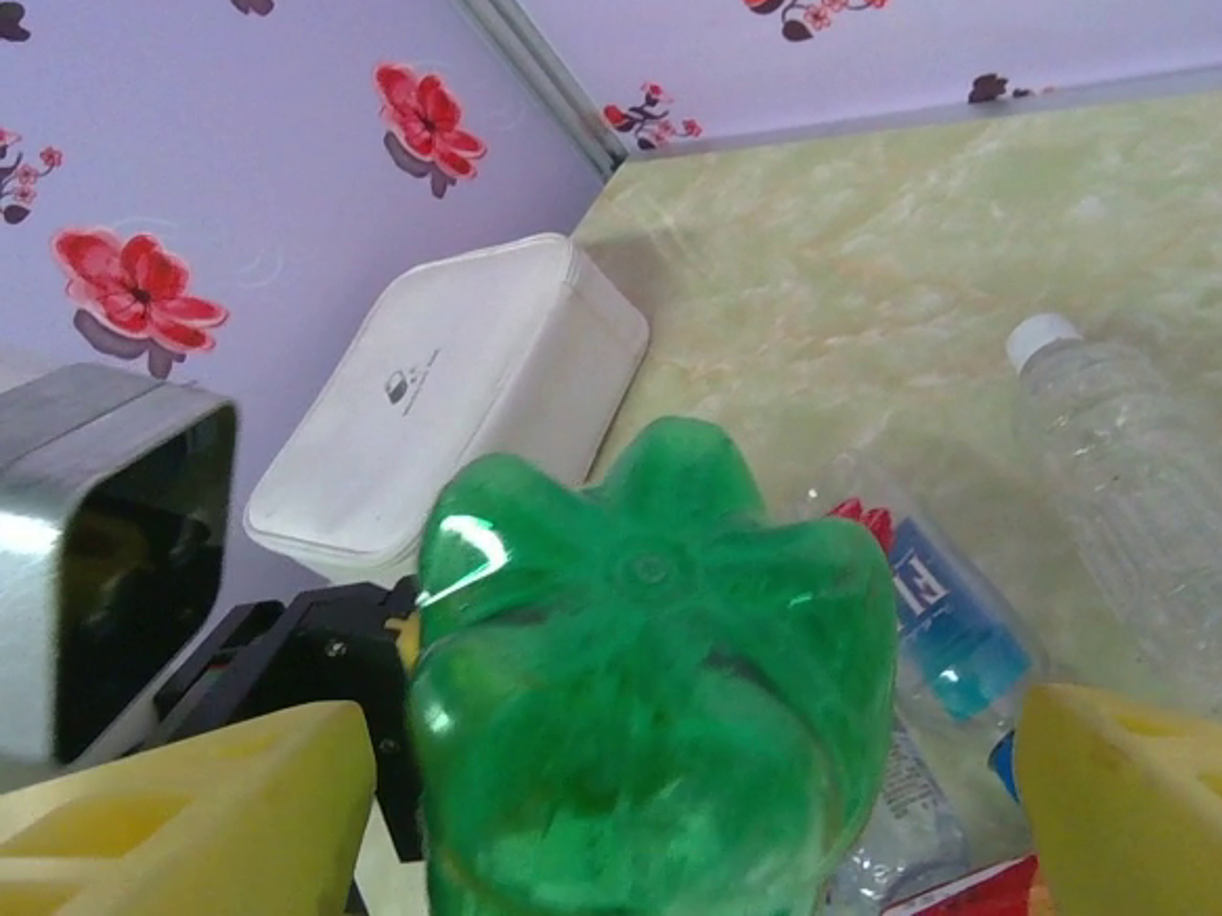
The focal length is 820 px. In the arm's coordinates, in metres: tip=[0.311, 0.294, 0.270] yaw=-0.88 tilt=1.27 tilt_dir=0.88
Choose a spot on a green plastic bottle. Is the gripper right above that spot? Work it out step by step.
Green plastic bottle: pixel (655, 675)
Going straight down, the gripper lands at: (692, 734)
Error right in the picture ≈ 0.006 m, after correcting for the viewing angle (in raw pixels, the point is left of the landing spot)
Error up in the picture ≈ -0.001 m
Picture right, in the arm's axes = (cos(yaw), sin(yaw)) = (cos(-0.88), sin(-0.88)) = (0.637, -0.771)
Picture up, in the arm's axes = (-sin(yaw), cos(yaw)) = (0.771, 0.637)
Move = error right · picture right + error up · picture up = 0.006 · (0.637, -0.771) + (-0.001) · (0.771, 0.637) = (0.003, -0.005) m
New position = tip + move = (0.311, 0.294) + (0.003, -0.005) = (0.314, 0.289) m
Length of the move = √(0.003² + (-0.005)²) = 0.006 m
Lined up (within 0.02 m)? 0.006 < 0.02, so yes
